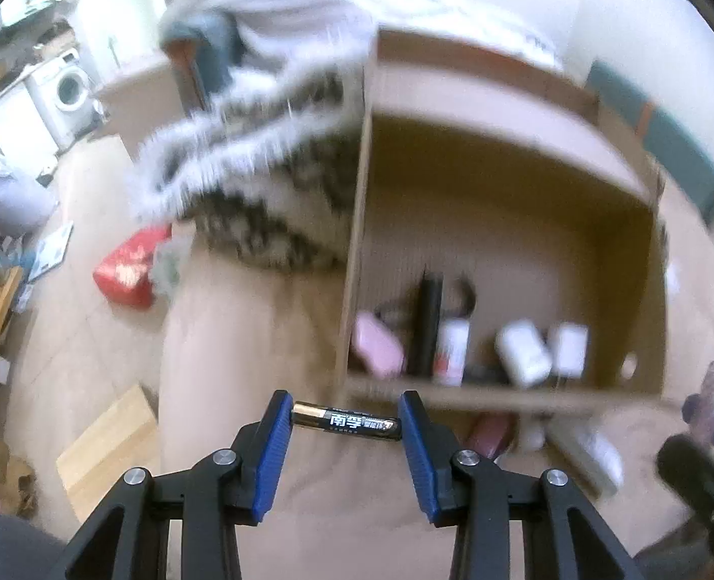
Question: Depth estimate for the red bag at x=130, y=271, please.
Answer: Around 71.9 cm.

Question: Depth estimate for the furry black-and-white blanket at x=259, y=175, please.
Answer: Around 25.0 cm.

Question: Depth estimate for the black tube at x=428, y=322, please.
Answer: Around 24.7 cm.

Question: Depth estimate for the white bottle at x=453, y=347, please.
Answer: Around 23.9 cm.

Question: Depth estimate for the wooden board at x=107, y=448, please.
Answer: Around 44.7 cm.

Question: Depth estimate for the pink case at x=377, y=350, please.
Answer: Around 23.2 cm.

